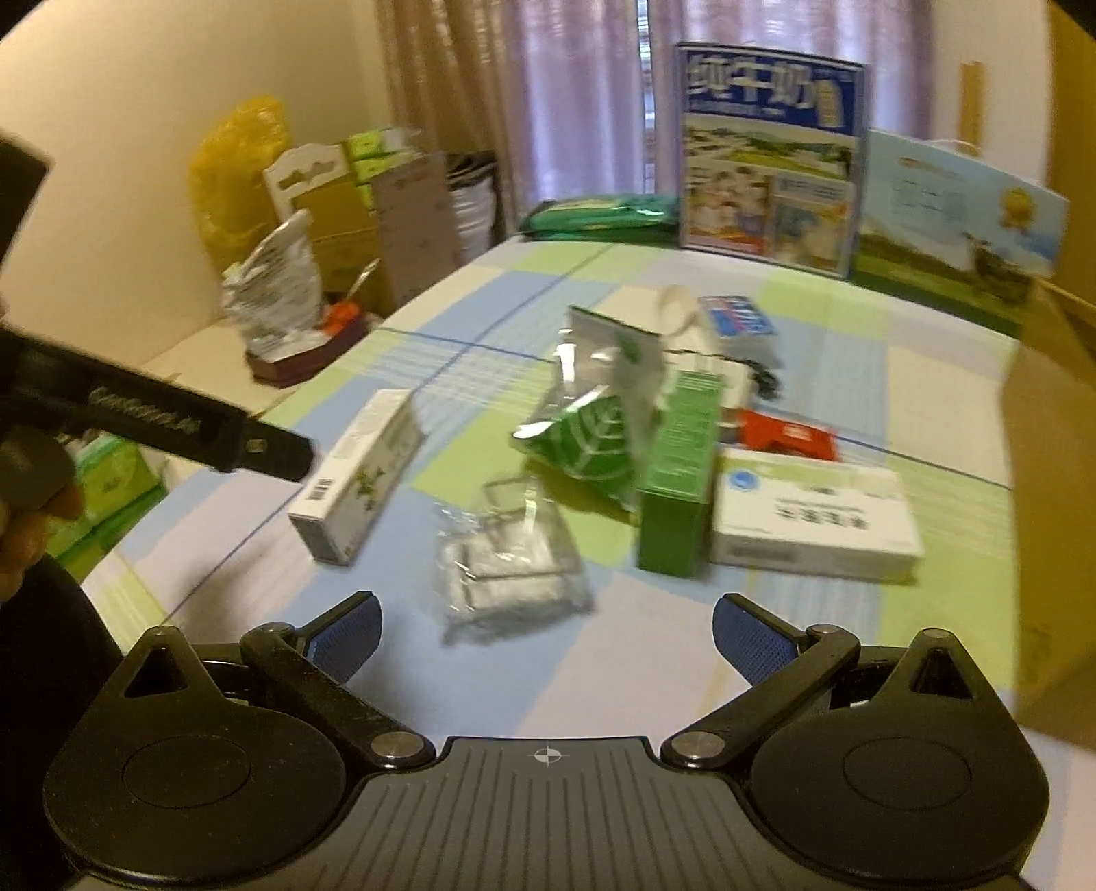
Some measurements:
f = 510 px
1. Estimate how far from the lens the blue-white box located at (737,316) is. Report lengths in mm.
403 millimetres
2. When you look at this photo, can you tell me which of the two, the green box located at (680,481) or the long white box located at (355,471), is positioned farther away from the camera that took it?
the long white box
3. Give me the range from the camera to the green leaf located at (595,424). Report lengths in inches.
11.9 inches
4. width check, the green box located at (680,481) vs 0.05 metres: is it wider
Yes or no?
no
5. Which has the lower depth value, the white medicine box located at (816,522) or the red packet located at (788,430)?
the white medicine box
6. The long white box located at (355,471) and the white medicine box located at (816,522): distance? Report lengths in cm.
25.9 centimetres
